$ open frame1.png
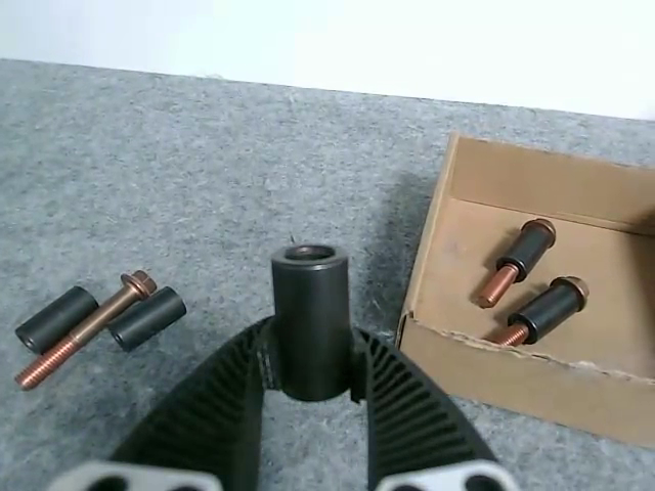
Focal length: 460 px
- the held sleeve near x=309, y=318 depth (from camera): 4 inches
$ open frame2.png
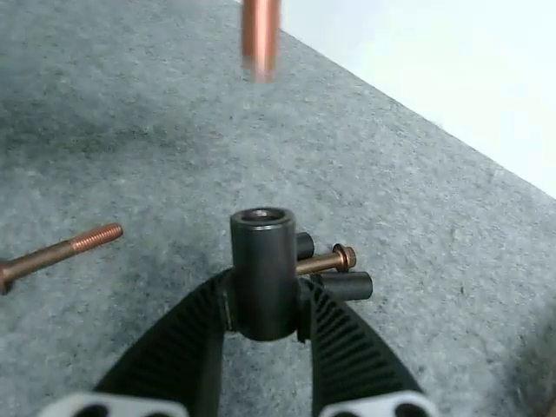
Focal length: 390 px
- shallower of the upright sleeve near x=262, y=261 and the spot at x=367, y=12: the upright sleeve near x=262, y=261
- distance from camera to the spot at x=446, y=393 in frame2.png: 9 inches
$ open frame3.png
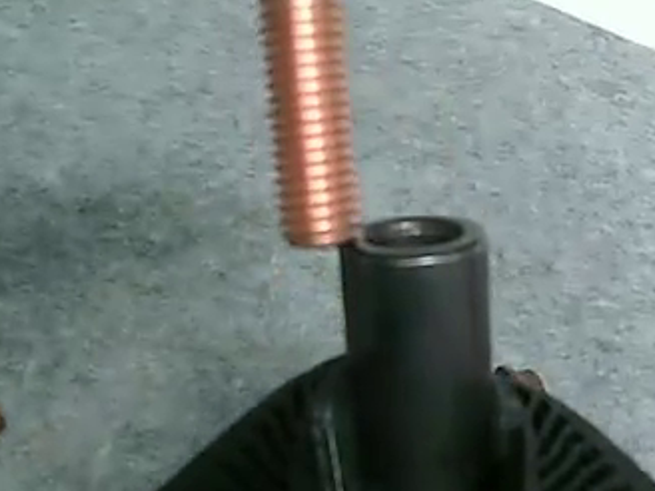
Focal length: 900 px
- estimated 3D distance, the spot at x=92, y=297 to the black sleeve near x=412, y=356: 8 inches
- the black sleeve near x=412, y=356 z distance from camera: 4 inches
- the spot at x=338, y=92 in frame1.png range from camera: 17 inches
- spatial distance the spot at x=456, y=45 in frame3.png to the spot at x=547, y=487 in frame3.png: 15 inches
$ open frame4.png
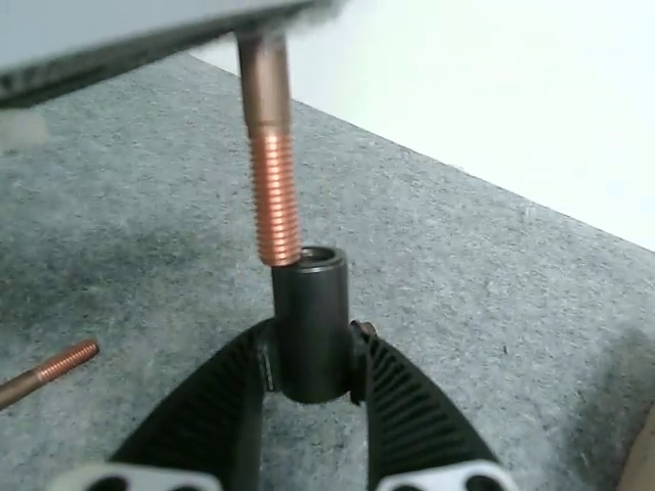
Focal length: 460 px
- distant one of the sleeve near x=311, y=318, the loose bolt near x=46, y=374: the loose bolt
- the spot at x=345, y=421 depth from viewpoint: 9 inches
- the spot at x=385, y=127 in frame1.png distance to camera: 15 inches
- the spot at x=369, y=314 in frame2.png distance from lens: 10 inches
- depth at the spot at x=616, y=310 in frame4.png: 13 inches
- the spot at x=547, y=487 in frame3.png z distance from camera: 4 inches
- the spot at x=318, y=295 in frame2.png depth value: 5 inches
